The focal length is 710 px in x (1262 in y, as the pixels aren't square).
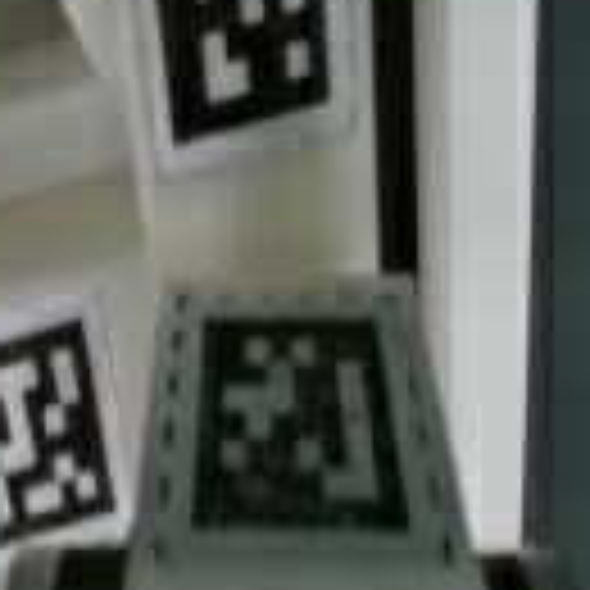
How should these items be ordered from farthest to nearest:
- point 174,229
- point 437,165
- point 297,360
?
point 437,165 → point 174,229 → point 297,360

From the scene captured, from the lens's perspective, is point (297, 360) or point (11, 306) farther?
point (11, 306)

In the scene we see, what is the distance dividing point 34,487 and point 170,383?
46mm

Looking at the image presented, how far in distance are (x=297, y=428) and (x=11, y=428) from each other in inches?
2.13

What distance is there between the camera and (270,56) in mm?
93

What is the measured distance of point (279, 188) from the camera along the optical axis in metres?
0.099

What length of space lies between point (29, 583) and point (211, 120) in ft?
0.131

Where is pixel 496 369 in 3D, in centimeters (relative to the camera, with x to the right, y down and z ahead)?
(5.3, 1.1, 19.7)

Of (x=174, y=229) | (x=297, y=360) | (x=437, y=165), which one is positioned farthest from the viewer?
(x=437, y=165)

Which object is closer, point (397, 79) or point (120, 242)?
point (120, 242)

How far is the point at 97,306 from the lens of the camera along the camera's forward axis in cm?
10.1

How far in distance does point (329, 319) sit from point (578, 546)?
0.690 feet

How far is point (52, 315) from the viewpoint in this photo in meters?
0.101

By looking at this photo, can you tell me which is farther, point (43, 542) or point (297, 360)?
point (43, 542)

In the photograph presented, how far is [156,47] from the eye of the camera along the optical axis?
9.1 centimetres

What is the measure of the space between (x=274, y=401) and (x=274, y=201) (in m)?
0.029

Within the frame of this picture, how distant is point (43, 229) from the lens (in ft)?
0.333

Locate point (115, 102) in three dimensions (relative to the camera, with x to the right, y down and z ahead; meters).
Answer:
(-0.026, -0.016, 0.101)

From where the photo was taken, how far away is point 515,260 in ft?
0.609

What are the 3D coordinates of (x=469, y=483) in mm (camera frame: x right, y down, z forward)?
(49, 30, 210)

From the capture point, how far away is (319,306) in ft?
0.271

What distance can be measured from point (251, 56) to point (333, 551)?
0.043 meters

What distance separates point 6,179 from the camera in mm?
102
